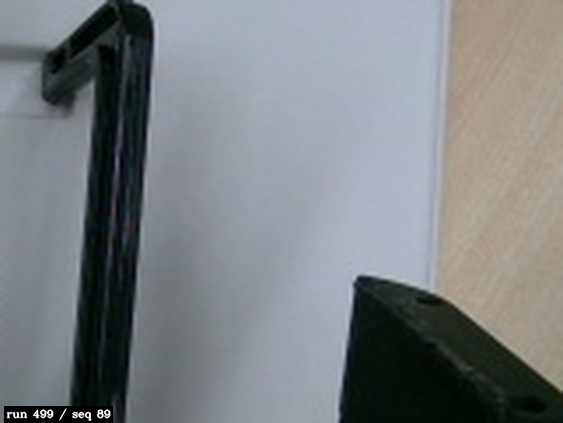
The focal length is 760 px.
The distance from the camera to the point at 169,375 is 6.7 in.
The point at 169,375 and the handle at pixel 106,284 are 1.9 in apart.
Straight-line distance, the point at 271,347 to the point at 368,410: 3.0 in.
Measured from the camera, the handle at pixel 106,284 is 5.0 in away.
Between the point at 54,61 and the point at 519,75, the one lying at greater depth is the point at 519,75.
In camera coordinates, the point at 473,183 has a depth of 8.3 in.
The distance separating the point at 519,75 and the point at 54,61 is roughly 4.7 in.
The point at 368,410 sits 4.0 in from the camera.
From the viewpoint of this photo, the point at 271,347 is 6.8 in away.
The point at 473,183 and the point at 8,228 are 4.6 in apart.
